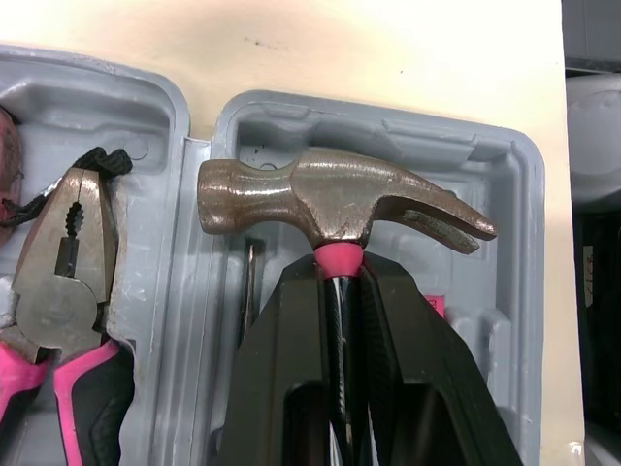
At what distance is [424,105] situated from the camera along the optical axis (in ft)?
0.51

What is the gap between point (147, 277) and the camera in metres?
0.13

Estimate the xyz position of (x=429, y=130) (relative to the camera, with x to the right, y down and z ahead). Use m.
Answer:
(0.044, -0.038, 0.140)

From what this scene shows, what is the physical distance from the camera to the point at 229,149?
13.4 cm

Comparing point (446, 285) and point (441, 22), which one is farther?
point (441, 22)

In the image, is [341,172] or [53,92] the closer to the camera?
[341,172]

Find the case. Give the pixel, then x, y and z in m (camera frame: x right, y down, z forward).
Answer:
(485, 175), at (0.068, -0.023, 0.146)

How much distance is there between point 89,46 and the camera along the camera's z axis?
0.478 feet

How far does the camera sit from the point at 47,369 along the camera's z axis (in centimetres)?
12.4

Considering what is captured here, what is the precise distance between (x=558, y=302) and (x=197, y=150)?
149mm

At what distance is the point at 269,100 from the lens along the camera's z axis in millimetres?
136

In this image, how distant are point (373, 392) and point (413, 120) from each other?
102mm

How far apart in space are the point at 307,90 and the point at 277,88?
0.01 meters

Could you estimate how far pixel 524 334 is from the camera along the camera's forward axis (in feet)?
0.46

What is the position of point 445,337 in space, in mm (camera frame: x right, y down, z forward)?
(24, 18, 67)

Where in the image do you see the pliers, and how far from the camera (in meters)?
(63,292), 0.125 meters

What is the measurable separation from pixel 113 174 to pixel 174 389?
0.244 ft

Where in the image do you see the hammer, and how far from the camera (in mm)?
(330, 199), 97 mm

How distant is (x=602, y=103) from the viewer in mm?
253

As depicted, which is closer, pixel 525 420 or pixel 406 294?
pixel 406 294
